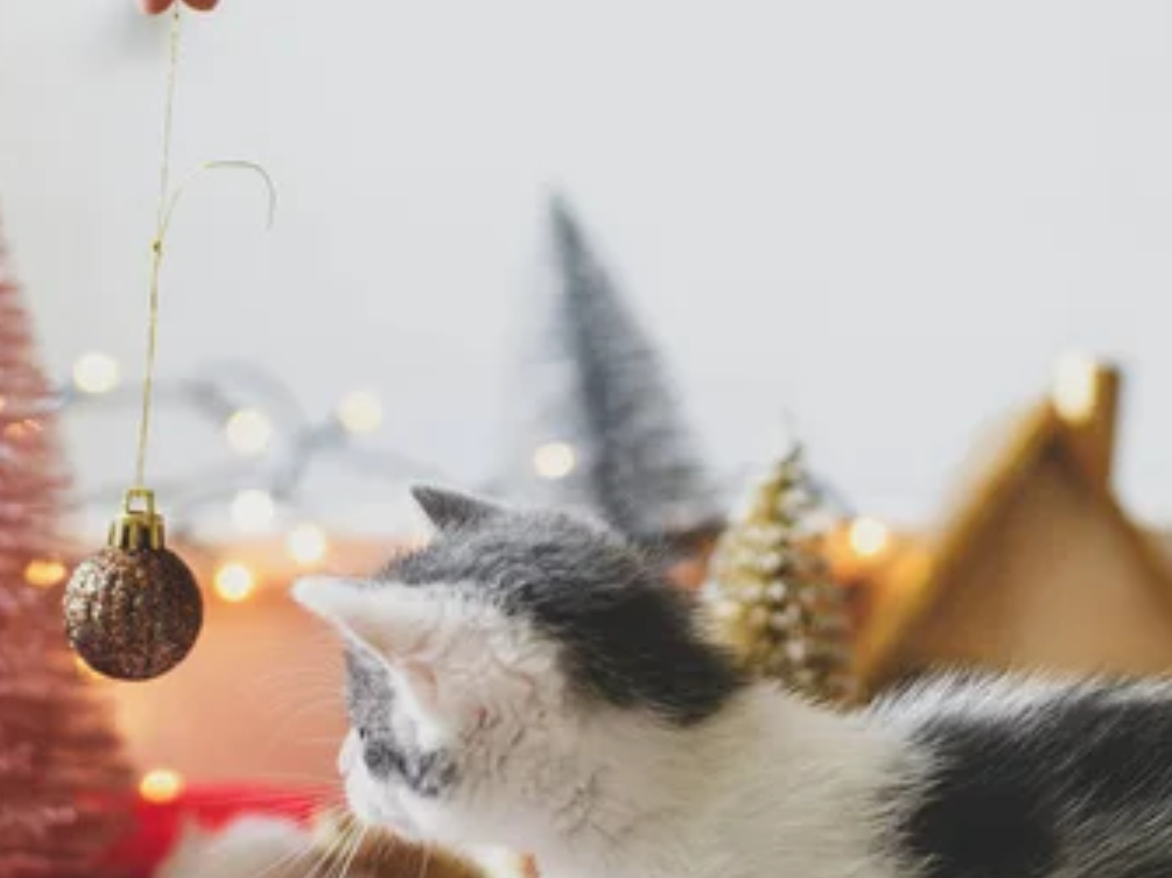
Q1. How much distance separates the camera from the wooden house ornament seen at x=1044, y=564, in cm? Reply in plain English.
A1. Approximately 85 centimetres.

